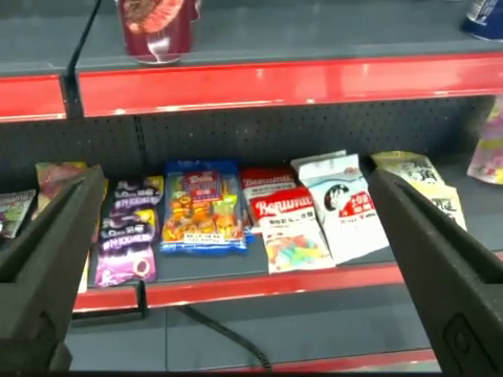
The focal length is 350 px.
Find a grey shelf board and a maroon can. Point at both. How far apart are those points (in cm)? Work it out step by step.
Grey shelf board: at (247, 30), depth ≈ 36.2 cm
Maroon can: at (156, 20), depth ≈ 29.5 cm
Difference in the image plane ≈ 8.8 cm
Depth difference = 36.2 - 29.5 = 6.7 cm
Total distance = √(difference in the image plane² + depth difference²) = √(8.8² + 6.7²) = 11.1 cm
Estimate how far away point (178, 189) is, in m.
0.735
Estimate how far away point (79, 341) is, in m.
0.943
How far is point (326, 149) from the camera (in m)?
0.823
